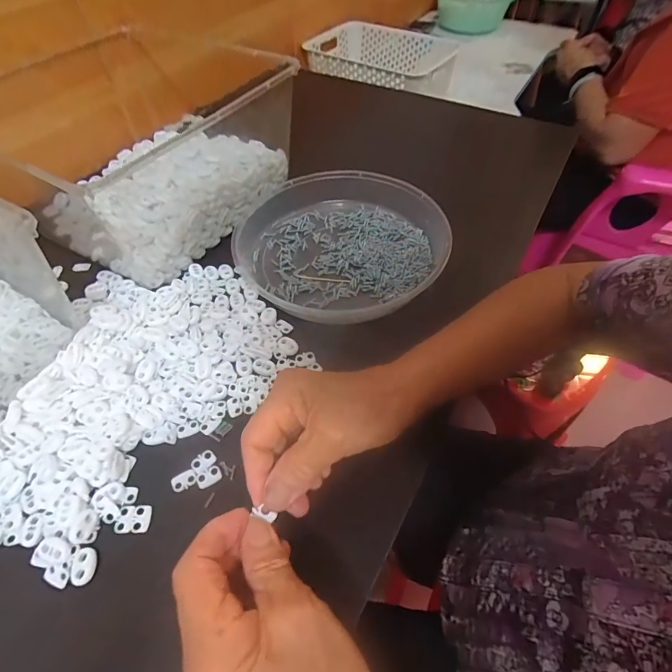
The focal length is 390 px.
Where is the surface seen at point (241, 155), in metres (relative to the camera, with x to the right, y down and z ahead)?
(-0.118, -0.225, 0.484)

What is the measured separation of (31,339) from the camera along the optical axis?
0.380 metres

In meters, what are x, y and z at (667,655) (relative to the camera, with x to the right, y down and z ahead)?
(0.165, 0.159, 0.193)

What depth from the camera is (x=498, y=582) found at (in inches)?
12.37

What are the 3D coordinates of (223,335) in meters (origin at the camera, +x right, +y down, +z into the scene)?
(-0.110, 0.000, 0.380)

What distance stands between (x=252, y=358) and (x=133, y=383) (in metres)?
0.103

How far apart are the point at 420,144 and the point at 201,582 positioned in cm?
90.8

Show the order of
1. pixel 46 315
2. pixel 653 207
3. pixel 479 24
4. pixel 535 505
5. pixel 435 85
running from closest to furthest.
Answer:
pixel 535 505 < pixel 46 315 < pixel 653 207 < pixel 435 85 < pixel 479 24

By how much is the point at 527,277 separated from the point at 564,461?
19.0 centimetres

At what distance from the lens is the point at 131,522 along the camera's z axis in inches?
11.23

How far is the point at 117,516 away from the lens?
0.287 m

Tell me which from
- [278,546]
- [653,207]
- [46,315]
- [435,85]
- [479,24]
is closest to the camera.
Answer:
[278,546]

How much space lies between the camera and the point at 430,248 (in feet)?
1.462

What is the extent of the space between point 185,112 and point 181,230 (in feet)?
1.304

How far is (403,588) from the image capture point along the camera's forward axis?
2.468 ft

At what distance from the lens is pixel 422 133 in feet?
2.710

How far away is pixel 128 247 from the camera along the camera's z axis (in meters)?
0.398

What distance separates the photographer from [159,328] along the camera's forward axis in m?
0.376

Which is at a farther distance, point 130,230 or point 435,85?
point 435,85

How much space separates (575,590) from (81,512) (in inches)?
13.76

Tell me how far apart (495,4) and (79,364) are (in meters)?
1.525

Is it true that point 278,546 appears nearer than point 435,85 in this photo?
Yes

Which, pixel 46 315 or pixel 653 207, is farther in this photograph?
pixel 653 207
